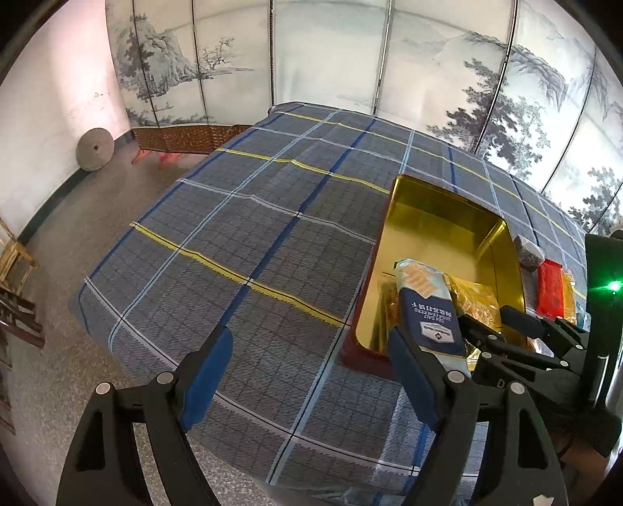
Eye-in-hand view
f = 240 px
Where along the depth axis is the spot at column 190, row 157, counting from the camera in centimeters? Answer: 154.0 centimeters
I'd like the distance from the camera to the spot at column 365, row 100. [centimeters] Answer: 87.9 centimeters
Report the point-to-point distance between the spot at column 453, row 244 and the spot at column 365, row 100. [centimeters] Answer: 93.4 centimeters
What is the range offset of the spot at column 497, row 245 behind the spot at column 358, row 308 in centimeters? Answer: 9.0 centimeters
